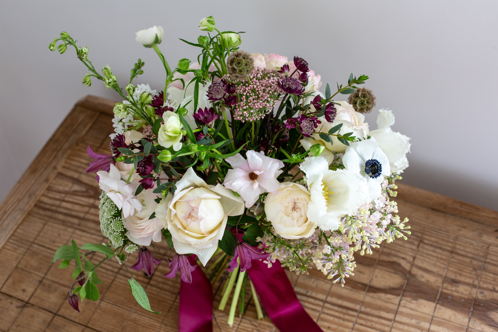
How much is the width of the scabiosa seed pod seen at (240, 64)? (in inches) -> 1.0in.
